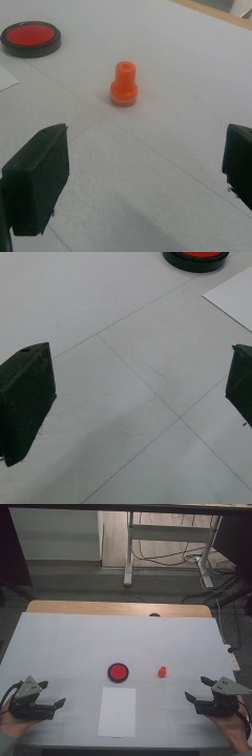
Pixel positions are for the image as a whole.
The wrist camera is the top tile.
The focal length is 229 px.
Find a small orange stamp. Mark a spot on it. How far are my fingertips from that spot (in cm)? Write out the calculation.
Where the fingertips would meet: pixel (143, 143), depth ≈ 11.2 cm
Small orange stamp: pixel (124, 83), depth ≈ 19.9 cm
Forward = object depth − fingertip depth = 19.9 − 11.2 = 8.7 cm
Right of the fingertips ≈ -1.0 cm
Down from the fingertips ≈ -4.6 cm
Straight-line distance = √(forward² + right² + down²) = √(8.7² + (-1.0)² + (-4.6)²) = 9.9 cm
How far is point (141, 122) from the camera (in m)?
0.203
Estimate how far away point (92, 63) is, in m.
0.259
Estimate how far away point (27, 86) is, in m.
0.224
